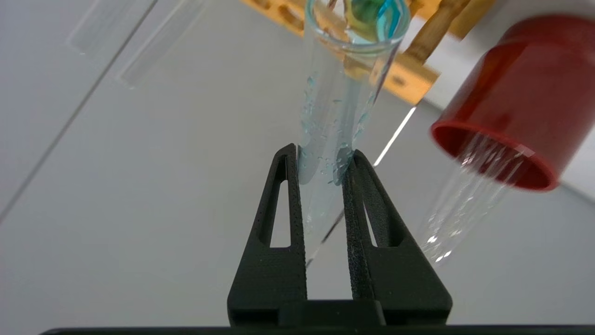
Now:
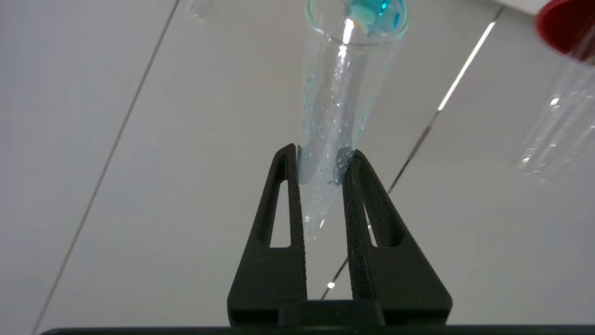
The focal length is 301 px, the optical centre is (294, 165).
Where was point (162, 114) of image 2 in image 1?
[93, 150]
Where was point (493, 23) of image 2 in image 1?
[415, 108]
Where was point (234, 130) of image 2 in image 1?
[169, 176]
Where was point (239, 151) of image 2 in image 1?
[171, 198]
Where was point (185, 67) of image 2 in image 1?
[125, 107]
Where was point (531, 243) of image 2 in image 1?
hidden
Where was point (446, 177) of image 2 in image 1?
hidden
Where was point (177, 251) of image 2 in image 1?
[88, 301]
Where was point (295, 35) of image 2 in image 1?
[240, 93]
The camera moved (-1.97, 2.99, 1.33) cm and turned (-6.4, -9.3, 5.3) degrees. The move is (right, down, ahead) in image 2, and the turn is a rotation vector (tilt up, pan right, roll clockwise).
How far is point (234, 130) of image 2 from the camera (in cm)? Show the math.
Same point in image 1: (169, 176)
Lens distortion: small
Corrected for the turn = (169, 176) rotated by (6.4, 9.3, -5.3) degrees = (223, 151)
Shift in y = 151 - 130 = 21 px
Pixels from centre = 151 - 165 = -14 px
Depth = (focal length · move down - pixels from centre · move ahead) / shift = (301 · 2.99 - (-14) · 1.33) / 21 = (899.99 - (-18.62)) / 21 = 918.61 / 21 = 43.7 cm
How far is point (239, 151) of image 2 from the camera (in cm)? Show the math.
Same point in image 1: (171, 198)
Lens distortion: small
Corrected for the turn = (171, 198) rotated by (6.4, 9.3, -5.3) degrees = (227, 172)
Shift in y = 172 - 151 = 21 px
Pixels from centre = 172 - 165 = 7 px
Depth = (focal length · move down - pixels from centre · move ahead) / shift = (301 · 2.99 - 7 · 1.33) / 21 = (899.99 - 9.31) / 21 = 890.68 / 21 = 42.4 cm
